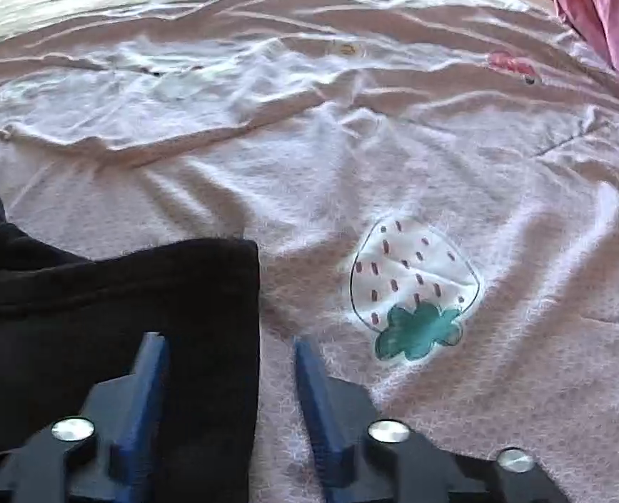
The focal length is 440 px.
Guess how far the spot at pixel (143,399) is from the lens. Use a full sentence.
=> From where the picture was taken, the spot at pixel (143,399) is about 3.3 in away.
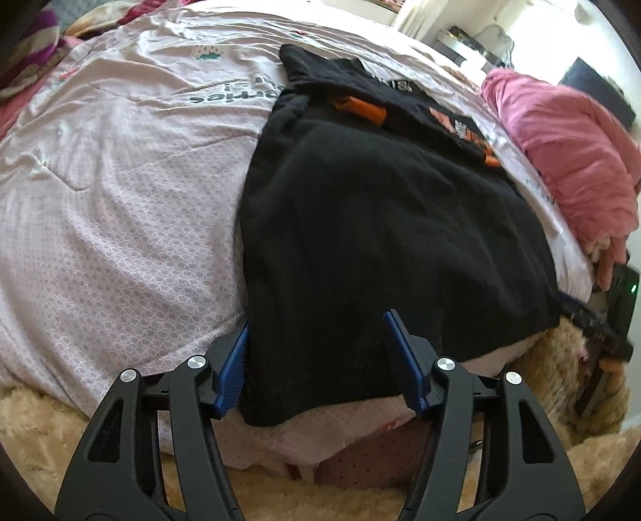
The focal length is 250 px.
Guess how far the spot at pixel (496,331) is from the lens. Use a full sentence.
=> From where the picture was taken, the spot at pixel (496,331) is about 6.3 in away.
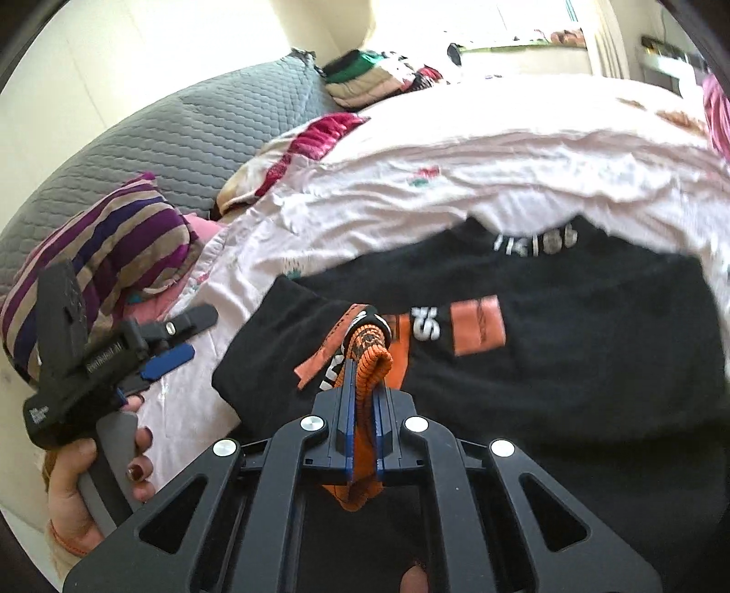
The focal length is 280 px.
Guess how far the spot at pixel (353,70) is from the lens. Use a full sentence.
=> From where the picture was taken, the spot at pixel (353,70) is about 53.4 in away.
